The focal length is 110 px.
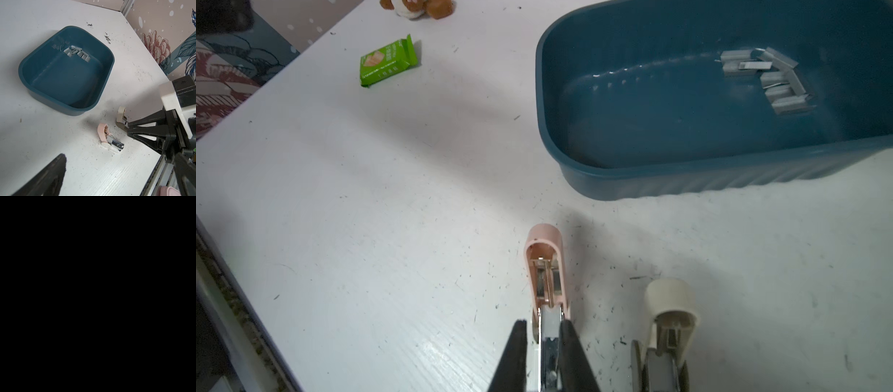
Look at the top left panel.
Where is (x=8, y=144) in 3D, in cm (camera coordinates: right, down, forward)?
(-15.6, 7.7, 23.6)

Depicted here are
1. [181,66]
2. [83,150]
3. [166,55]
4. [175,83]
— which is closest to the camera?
[175,83]

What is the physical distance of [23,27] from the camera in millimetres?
361

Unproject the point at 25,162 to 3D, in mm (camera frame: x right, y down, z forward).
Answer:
(-127, 108, 232)

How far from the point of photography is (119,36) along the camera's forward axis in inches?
22.20

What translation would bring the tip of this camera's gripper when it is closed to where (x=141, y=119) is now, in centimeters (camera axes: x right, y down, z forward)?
(7.0, -0.7, 12.0)

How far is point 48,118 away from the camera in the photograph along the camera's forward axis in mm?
277

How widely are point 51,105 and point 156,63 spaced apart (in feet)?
1.970

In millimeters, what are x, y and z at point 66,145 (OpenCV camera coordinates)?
(-66, 97, 266)

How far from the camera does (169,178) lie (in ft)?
1.051

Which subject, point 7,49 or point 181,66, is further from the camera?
point 181,66

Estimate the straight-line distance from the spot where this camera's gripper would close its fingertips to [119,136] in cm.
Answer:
23.7

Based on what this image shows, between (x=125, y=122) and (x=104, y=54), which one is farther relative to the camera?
(x=104, y=54)

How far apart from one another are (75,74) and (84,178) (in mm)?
253

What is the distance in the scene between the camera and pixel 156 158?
329mm

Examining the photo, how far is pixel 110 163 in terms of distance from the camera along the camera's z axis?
0.279m

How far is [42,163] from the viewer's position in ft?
0.783

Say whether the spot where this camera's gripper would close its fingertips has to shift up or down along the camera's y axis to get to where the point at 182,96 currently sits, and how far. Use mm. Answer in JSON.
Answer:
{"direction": "up", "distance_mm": 50}

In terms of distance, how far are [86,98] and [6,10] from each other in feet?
1.062

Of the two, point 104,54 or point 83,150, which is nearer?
point 83,150

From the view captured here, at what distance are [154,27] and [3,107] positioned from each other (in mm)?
757

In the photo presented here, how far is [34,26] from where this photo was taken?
376 millimetres

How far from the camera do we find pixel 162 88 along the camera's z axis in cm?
14.4

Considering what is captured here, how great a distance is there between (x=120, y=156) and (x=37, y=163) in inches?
7.26

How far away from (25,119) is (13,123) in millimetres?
18

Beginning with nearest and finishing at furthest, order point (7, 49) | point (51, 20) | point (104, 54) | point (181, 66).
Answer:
point (7, 49) < point (104, 54) < point (51, 20) < point (181, 66)

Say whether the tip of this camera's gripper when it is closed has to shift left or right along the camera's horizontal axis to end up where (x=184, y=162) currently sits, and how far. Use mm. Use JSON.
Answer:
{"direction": "right", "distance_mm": 45}
